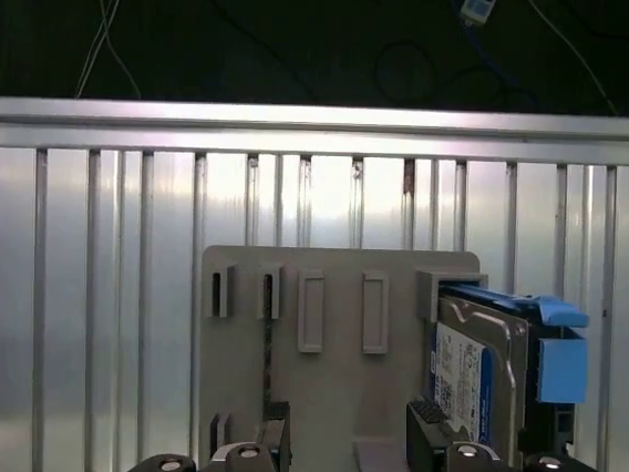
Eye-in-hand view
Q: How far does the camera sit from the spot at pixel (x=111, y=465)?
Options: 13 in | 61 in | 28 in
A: 13 in
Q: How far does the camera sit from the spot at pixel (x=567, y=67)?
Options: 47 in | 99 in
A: 47 in
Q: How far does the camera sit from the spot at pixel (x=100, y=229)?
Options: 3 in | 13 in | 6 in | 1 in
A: 13 in
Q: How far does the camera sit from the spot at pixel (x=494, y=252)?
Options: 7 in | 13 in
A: 13 in
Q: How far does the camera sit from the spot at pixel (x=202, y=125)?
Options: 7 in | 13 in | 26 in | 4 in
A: 13 in
